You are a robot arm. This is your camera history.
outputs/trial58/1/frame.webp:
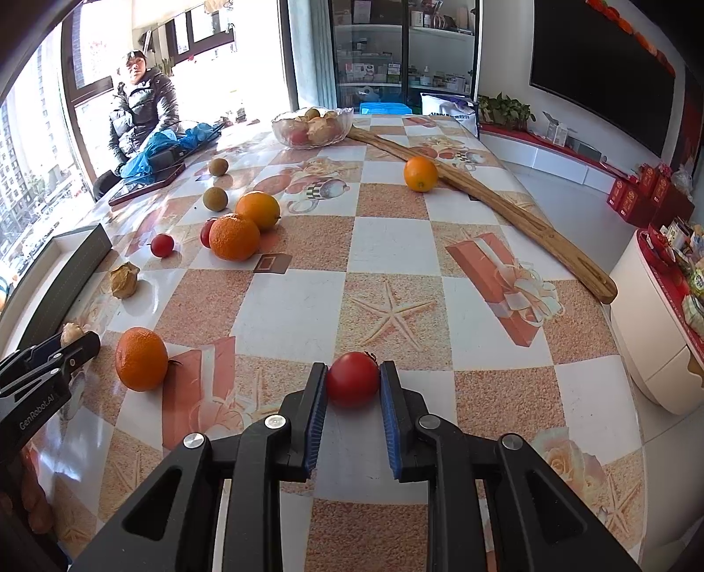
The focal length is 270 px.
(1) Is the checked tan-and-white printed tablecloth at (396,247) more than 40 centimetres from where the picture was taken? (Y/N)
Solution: N
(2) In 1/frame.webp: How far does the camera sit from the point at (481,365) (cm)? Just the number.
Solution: 12.9
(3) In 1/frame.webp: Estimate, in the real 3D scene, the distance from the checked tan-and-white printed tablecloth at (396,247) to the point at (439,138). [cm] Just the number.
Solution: 29.7
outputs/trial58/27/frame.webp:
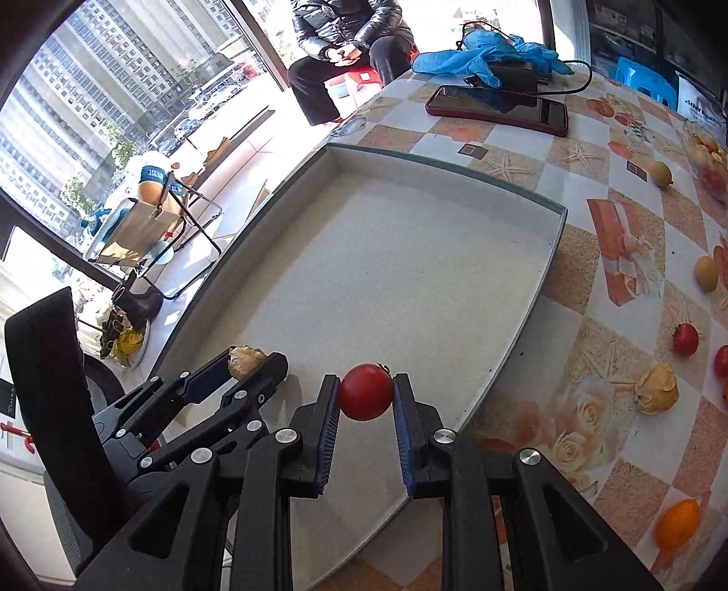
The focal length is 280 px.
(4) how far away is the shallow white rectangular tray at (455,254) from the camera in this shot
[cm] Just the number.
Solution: 17.8
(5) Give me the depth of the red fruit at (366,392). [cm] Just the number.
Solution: 11.0
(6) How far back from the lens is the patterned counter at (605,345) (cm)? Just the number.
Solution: 12.3
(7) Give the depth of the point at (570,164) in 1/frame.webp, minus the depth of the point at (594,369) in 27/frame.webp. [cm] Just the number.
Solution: 129.7
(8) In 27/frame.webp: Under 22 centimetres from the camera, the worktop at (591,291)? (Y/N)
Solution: Y
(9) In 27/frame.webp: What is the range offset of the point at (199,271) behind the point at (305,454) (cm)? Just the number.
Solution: 112.0
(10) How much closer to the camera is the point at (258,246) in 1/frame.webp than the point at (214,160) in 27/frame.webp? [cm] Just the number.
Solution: 117.4
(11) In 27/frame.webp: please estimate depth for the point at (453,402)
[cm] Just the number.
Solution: 14.4
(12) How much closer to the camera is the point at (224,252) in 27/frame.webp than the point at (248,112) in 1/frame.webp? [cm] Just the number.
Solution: 82.5
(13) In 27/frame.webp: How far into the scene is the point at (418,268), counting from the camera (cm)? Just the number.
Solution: 18.3
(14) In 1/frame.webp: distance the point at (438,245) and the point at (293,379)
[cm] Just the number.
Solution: 13.8
